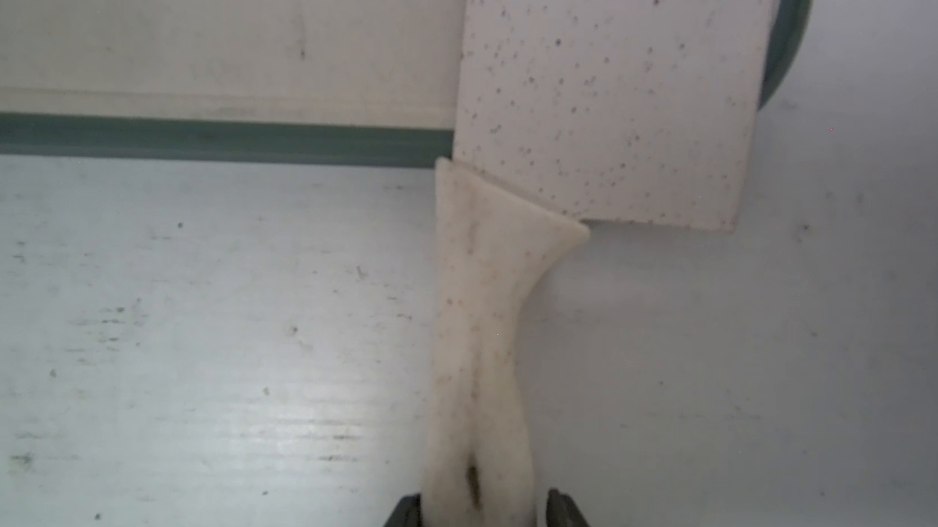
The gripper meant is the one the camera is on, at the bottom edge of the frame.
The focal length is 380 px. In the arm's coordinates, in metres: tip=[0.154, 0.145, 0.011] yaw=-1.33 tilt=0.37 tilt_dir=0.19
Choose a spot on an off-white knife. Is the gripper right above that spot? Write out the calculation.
Off-white knife: at (612, 64)
Spot straight below the gripper: (476, 516)
Error right in the image ≈ 0.030 m
Error up in the image ≈ 0.101 m
Image right, in the arm's axes = (cos(yaw), sin(yaw)) = (cos(-1.33), sin(-1.33)) = (0.238, -0.971)
Image up, in the arm's axes = (-sin(yaw), cos(yaw)) = (0.971, 0.238)
Move = error right × image right + error up × image up = 0.030 × (0.238, -0.971) + 0.101 × (0.971, 0.238) = (0.105, -0.005) m
Goal = tip + move = (0.154, 0.145) + (0.105, -0.005) = (0.259, 0.140) m
Distance to move = √(0.105² + (-0.005)²) = 0.105 m
Lined up (within 0.02 m)? 0.105 ≥ 0.02, so no
